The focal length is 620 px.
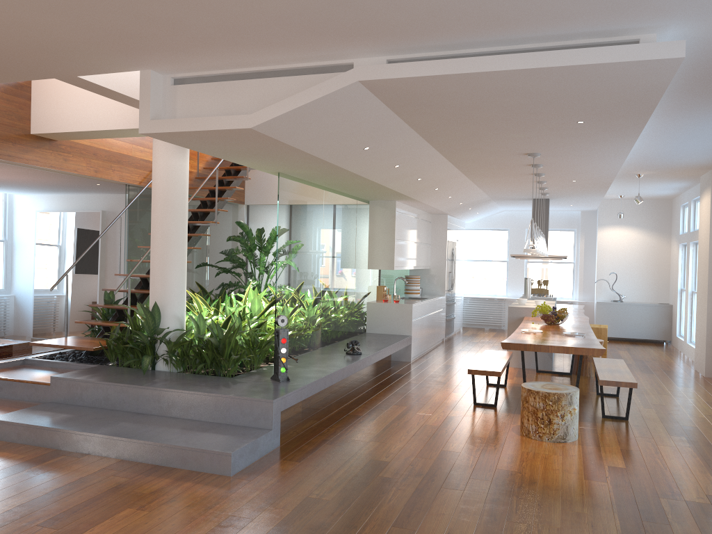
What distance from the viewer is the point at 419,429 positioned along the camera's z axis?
5.22 meters

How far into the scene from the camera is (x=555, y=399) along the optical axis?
194 inches

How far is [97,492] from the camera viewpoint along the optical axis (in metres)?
3.67

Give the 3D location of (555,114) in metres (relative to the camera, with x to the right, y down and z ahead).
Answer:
(1.46, -1.12, 4.52)

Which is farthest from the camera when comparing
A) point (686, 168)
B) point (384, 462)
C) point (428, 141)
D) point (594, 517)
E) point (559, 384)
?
point (686, 168)

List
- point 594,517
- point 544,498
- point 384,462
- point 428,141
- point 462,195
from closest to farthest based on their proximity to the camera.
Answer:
1. point 594,517
2. point 544,498
3. point 384,462
4. point 428,141
5. point 462,195

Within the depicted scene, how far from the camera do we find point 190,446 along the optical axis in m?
4.10

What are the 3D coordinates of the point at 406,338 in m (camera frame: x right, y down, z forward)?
(0.68, 0.97, 8.35)

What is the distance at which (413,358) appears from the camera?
29.1ft

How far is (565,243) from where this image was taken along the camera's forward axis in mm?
12943

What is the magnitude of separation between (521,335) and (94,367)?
410 cm

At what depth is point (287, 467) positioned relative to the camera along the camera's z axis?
4.19 metres

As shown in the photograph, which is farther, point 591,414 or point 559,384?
point 591,414

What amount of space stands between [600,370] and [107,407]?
4583 mm

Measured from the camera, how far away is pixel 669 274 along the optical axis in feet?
38.4

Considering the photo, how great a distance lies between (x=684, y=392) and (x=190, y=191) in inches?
266

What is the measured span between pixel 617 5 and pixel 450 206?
7.05 metres

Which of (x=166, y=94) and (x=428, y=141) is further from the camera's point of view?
(x=428, y=141)

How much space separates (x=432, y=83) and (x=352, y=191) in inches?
155

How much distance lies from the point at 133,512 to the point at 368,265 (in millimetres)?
5790

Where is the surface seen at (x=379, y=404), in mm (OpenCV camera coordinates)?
(237, 1354, 6081)

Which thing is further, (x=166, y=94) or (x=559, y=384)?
(x=559, y=384)

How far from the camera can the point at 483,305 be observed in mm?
13355
